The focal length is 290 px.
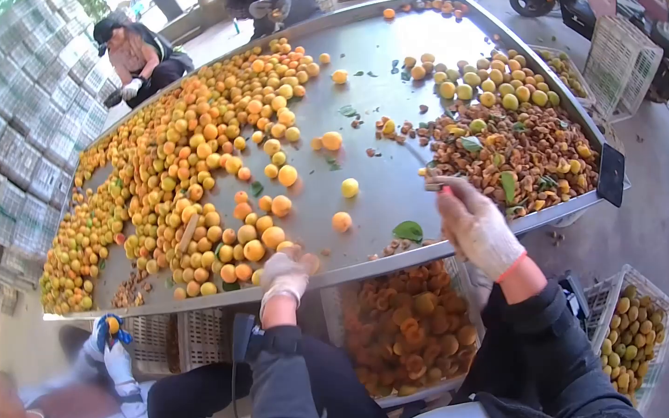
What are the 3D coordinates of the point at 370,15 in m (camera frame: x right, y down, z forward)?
(0.160, -0.876, 1.064)

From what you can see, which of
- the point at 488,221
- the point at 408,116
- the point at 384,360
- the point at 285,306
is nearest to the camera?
the point at 488,221

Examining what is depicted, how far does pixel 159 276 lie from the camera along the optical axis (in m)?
0.651

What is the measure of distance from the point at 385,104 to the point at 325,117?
17.3 centimetres

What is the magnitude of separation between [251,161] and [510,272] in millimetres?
721

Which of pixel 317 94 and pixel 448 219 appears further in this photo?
pixel 317 94

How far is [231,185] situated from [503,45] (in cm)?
101.9

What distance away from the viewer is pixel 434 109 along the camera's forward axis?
69.7 centimetres

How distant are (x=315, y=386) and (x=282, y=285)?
17.0cm

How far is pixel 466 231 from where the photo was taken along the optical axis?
0.963ft

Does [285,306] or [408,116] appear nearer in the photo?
[285,306]

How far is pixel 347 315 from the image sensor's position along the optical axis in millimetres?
726

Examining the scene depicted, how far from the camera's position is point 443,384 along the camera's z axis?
0.574m

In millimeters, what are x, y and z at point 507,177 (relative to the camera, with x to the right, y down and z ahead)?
(334, -64, 478)

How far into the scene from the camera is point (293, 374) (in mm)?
341

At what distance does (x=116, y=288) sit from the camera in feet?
2.310

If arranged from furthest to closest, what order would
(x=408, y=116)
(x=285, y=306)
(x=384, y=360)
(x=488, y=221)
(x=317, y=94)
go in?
(x=317, y=94) > (x=408, y=116) > (x=384, y=360) > (x=285, y=306) > (x=488, y=221)

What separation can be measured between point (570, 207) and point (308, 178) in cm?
62.6

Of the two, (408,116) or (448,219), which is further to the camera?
(408,116)

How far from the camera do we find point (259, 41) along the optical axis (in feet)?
3.490

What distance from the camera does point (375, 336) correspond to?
0.658 meters

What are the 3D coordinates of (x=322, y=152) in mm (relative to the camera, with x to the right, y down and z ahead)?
(-29, -144, 722)

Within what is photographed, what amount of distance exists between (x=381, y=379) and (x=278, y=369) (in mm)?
395
